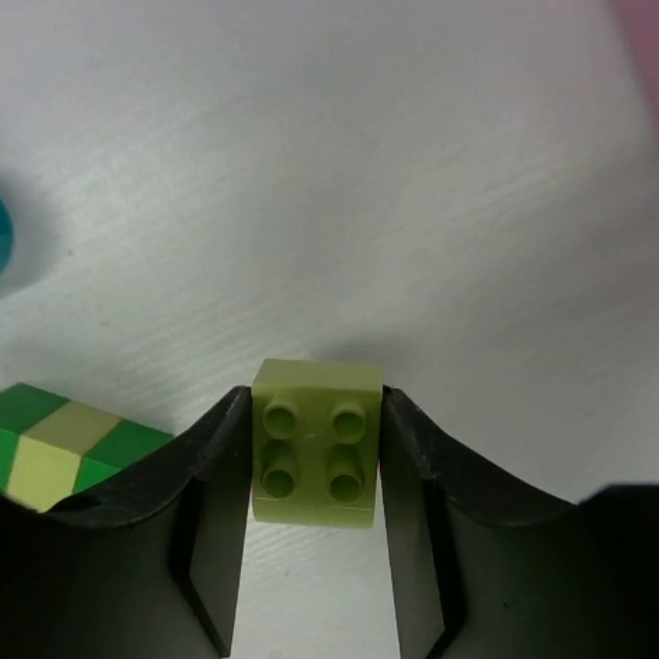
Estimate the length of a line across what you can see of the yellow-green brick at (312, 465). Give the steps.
True span ≈ 4.2 cm
Opposite edges: (309, 524), (319, 361)
Span in the image = √((319 - 309)² + (524 - 361)²) = 163 px
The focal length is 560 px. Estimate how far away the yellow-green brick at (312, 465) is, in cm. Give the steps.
Depth = focal length × true span / span in the image = 560 × 4.2 / 163 = 14.4 cm
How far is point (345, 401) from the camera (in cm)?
13.2
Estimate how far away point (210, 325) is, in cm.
18.1
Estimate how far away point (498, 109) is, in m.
0.17
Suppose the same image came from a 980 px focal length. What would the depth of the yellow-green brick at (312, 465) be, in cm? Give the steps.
Depth = focal length × true span / span in the image = 980 × 4.2 / 163 = 25.3 cm
